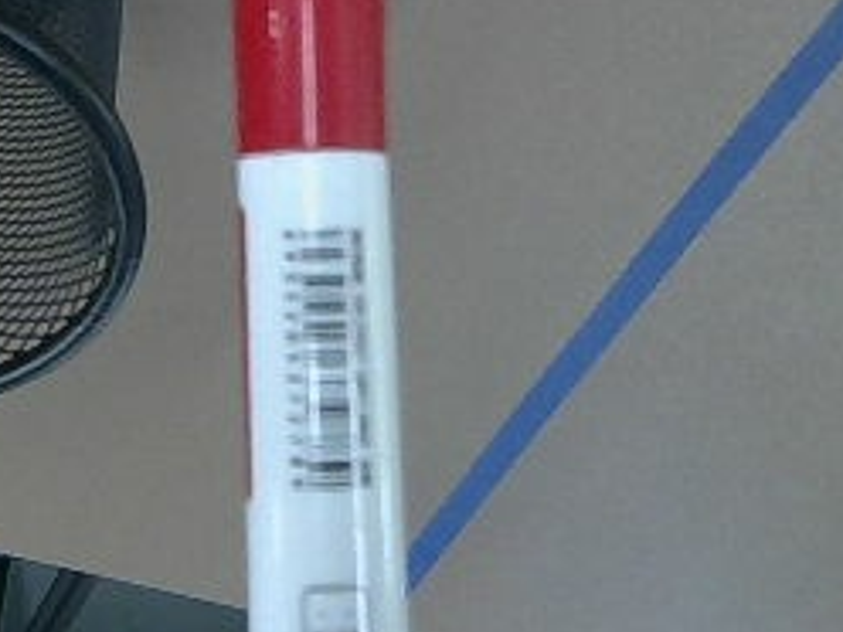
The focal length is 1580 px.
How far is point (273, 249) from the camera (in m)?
0.143
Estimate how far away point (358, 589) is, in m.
0.139
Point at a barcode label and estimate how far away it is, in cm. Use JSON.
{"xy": [324, 259], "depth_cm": 14.2}
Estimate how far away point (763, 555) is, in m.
0.481
